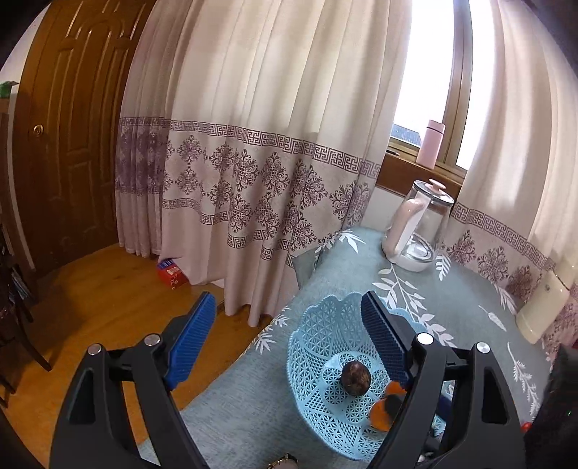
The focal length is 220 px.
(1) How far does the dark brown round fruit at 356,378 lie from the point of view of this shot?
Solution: About 0.188 meters from the camera.
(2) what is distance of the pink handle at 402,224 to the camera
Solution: It's roughly 0.397 meters from the lens.
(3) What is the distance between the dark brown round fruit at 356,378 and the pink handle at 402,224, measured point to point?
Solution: 0.313 meters or so.
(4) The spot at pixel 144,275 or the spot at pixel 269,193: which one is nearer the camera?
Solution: It's the spot at pixel 269,193.
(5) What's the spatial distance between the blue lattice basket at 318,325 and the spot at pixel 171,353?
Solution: Best guess: 0.200 meters.
